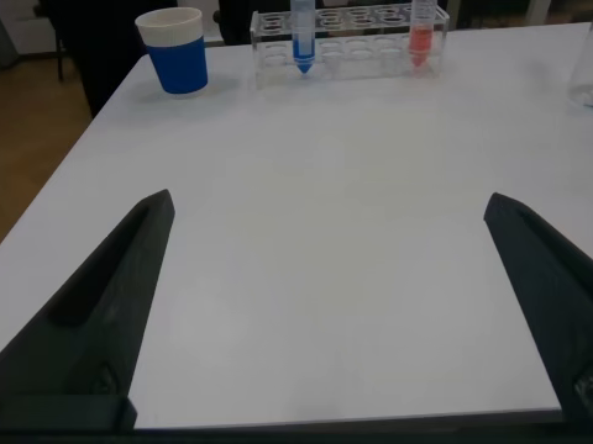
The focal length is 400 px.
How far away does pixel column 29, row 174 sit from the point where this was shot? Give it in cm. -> 170.2
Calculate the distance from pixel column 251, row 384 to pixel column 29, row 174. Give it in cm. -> 187.9
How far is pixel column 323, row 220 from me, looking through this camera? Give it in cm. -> 32.3
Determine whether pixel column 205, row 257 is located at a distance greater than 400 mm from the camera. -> no
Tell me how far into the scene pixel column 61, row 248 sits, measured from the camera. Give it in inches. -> 12.5
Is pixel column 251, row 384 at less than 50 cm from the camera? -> yes
